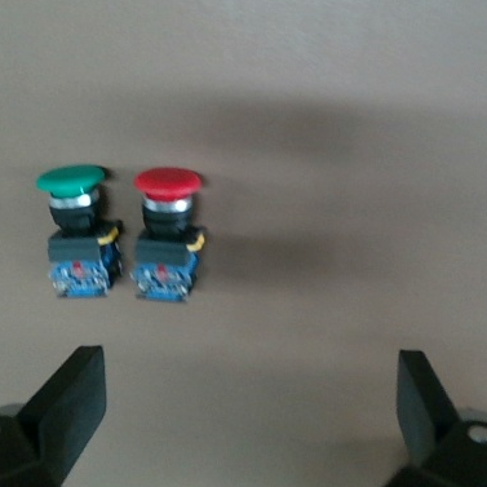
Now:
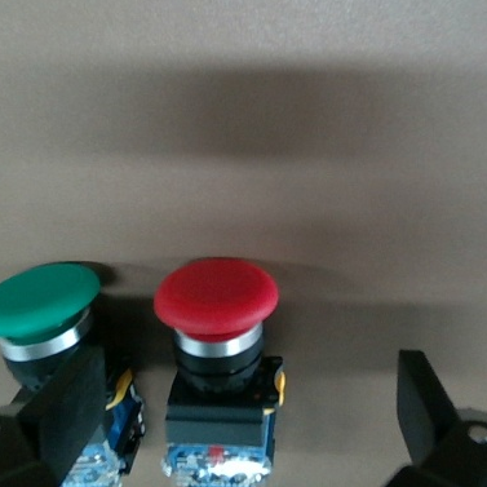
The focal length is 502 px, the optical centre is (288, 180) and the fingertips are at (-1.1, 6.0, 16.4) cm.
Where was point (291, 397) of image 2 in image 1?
[209, 253]
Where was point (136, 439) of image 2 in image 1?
[116, 274]
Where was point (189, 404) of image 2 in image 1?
[148, 239]
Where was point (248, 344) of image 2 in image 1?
[183, 208]
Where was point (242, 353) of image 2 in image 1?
[178, 212]
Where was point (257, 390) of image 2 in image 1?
[186, 237]
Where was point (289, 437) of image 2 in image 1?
[206, 279]
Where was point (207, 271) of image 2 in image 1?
[164, 171]
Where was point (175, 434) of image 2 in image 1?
[139, 256]
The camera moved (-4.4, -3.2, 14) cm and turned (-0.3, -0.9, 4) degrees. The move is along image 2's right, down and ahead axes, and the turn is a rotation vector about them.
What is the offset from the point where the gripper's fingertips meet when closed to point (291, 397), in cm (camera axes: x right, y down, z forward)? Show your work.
In image 1: (209, 253)
Lens distortion: small
With the camera's turn undone = (209, 253) rotated by (0.3, 0.9, -4) degrees = (222, 255)
Shift in y = 255 − 397 = -142 px
Pixels from centre = 255 − 180 = 75 px
Depth = (focal length × move down − pixels from centre × move ahead) / shift = (502 × (-3.2) − 75 × 14) / (-142) = (-1606.4 − 1050) / (-142) = -2656.4 / (-142) = 18.7 cm
Right of the camera = (x − centre x) × depth / focal length = (291 − 288) × 18.7 / 502 = 0.1 cm
Down from the camera = (y − centre y) × depth / focal length = (397 − 180) × 18.7 / 502 = 8.1 cm
From the fingertips = (right, down, depth) − fingertips = (0.1, 8.1, 18.7) − (-1.1, 6.0, 16.4) = (1.2, 2.1, 2.3) cm
Between the fingers? no
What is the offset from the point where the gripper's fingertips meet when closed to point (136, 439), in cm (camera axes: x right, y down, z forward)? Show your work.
In image 1: (116, 274)
Lens distortion: small
With the camera's turn undone = (116, 274) rotated by (0.3, 0.9, -4) degrees = (132, 282)
Shift in y = 282 − 439 = -157 px
Pixels from centre = 282 − 180 = 102 px
Depth = (focal length × move down − pixels from centre × move ahead) / shift = (502 × (-3.2) − 102 × 14) / (-157) = (-1606.4 − 1428) / (-157) = -3034.4 / (-157) = 19.3 cm
Right of the camera ≈ -6.0 cm
Down from the camera ≈ 10.1 cm
From the fingertips = (right, down, depth) − fingertips = (-6.0, 10.1, 19.3) − (-1.1, 6.0, 16.4) = (-4.9, 4.1, 2.9) cm
Between the fingers? no
